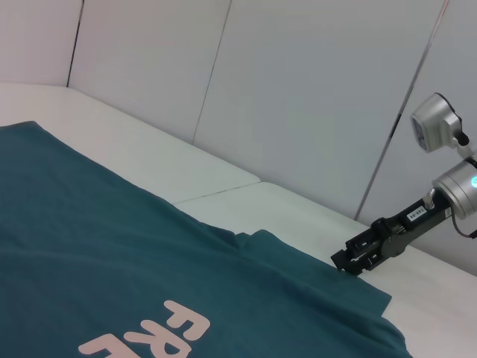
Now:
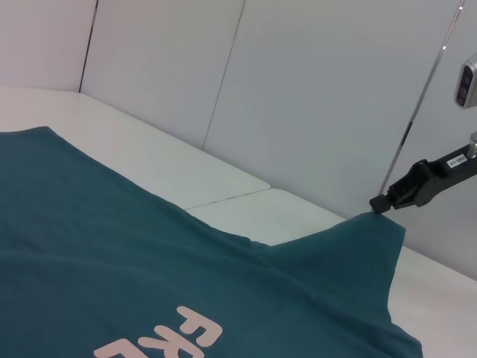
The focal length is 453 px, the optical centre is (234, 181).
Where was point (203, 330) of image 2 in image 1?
[191, 323]
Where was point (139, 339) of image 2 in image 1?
[125, 334]
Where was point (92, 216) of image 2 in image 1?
[79, 211]
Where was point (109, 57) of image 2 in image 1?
[97, 51]
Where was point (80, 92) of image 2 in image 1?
[67, 86]
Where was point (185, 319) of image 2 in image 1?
[172, 313]
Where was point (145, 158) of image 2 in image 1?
[134, 153]
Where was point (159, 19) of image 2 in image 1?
[147, 12]
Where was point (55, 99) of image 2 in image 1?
[42, 94]
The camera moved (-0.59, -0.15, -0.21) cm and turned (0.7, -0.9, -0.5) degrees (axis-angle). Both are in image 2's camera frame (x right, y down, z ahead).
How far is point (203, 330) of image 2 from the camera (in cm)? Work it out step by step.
In image 1: (191, 323)
Lens distortion: small
With the camera's turn undone = (191, 323) rotated by (-0.7, 0.9, 0.5) degrees = (197, 329)
Disparity in x = 197 - 203 = -6 px, too small to triangulate
Estimated depth ≈ 40.2 cm
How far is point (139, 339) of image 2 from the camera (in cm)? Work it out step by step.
In image 1: (125, 334)
Lens distortion: small
With the camera's turn undone = (125, 334) rotated by (-0.7, 0.9, 0.5) degrees = (131, 339)
Disparity in x = 131 - 139 = -8 px, too small to triangulate
Estimated depth ≈ 36.6 cm
